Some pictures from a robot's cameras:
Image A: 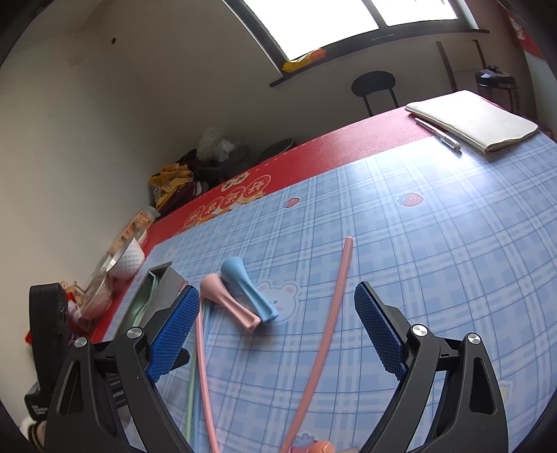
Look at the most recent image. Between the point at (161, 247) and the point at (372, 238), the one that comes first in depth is the point at (372, 238).
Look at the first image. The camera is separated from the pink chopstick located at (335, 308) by 6.4 inches.
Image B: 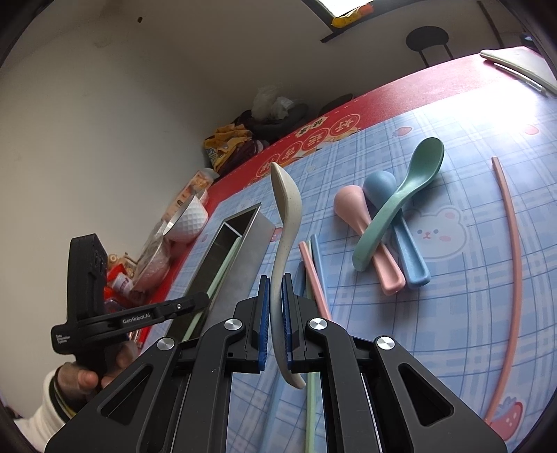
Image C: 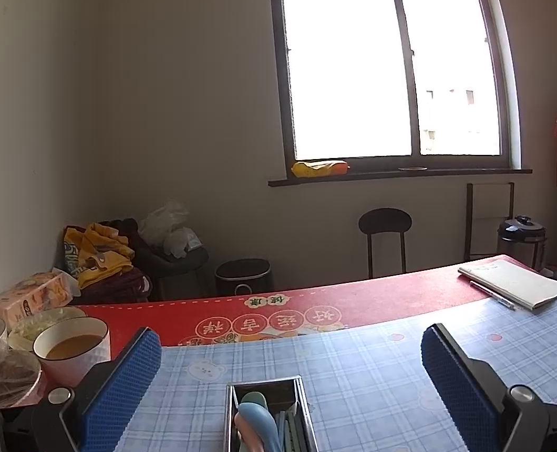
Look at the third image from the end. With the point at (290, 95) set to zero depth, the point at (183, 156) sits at 7.8 inches.
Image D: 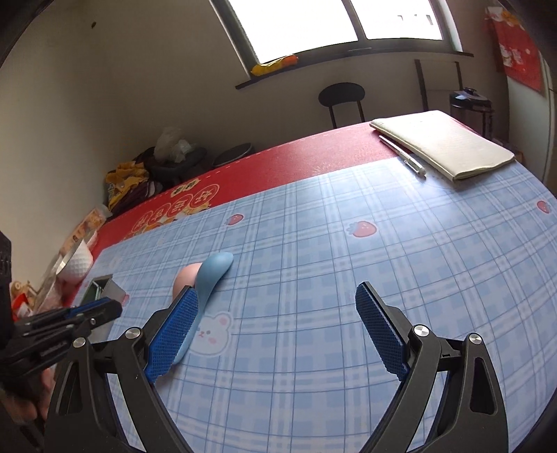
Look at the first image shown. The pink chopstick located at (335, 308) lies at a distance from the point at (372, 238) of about 3.2 inches.
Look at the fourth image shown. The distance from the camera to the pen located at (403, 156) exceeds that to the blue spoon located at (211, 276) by 1.7 inches.
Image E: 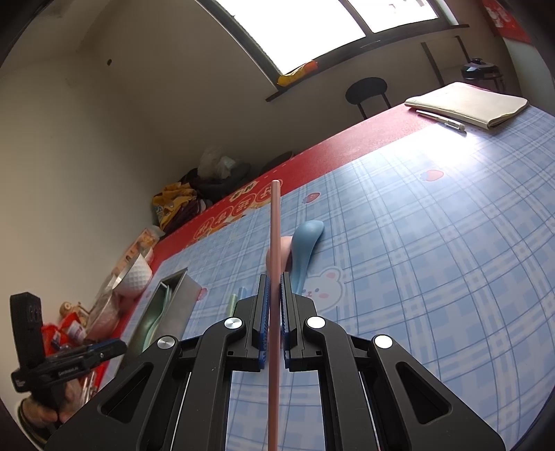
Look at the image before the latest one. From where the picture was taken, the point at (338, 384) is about 4.4 inches away.
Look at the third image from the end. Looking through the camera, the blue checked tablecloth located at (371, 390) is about 15.3 inches away.
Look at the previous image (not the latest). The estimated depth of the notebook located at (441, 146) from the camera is 9.2 inches.
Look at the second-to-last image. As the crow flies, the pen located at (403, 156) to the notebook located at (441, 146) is 2.9 inches.
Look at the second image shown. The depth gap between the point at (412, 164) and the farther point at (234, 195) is 14.7 inches.
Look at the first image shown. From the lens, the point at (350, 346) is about 5.3 inches away.
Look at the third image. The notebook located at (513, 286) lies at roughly 22.5 inches from the camera.
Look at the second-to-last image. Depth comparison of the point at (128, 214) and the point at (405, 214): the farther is the point at (128, 214).
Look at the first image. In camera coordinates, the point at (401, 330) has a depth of 2.7 inches.
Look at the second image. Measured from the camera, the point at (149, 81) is 34.1 inches away.
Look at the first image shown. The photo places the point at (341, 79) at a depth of 34.8 inches.
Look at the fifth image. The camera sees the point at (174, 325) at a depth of 9.6 inches.
